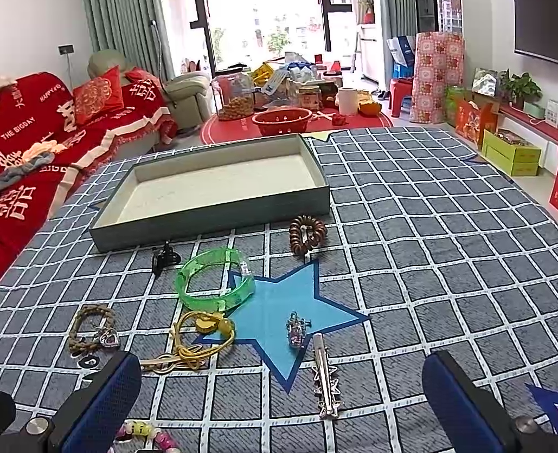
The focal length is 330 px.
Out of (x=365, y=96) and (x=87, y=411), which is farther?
(x=365, y=96)

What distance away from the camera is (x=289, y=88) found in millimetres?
1374

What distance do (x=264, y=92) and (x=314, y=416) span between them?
4.677 feet

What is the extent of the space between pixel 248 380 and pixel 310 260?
0.454 feet

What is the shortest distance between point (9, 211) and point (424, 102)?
2772mm

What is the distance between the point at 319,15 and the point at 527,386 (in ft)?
16.757

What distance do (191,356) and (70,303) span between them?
0.180 m

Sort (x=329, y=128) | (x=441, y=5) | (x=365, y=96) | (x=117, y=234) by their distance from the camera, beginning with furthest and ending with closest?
1. (x=441, y=5)
2. (x=365, y=96)
3. (x=329, y=128)
4. (x=117, y=234)

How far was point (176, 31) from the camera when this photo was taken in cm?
346.5

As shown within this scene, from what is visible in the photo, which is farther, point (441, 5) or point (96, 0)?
point (96, 0)

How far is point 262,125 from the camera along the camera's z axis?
0.949 meters

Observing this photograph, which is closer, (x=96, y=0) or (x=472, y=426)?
(x=472, y=426)

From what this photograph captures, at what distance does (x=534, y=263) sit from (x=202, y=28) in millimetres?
5034

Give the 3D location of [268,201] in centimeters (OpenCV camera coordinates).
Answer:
(-1.1, -2.7, 36.8)

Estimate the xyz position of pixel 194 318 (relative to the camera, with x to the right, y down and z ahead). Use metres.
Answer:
(-0.072, 0.078, 0.271)

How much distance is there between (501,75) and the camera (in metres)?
2.002

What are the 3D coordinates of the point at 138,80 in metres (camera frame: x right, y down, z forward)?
(-1.063, -1.142, 2.228)

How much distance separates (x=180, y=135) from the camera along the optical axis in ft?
9.129

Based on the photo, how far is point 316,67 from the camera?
1.538 m

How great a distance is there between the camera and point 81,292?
0.317m

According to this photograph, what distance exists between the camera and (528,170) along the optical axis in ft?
5.244

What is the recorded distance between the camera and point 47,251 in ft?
1.342

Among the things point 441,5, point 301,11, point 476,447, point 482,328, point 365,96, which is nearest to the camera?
point 476,447
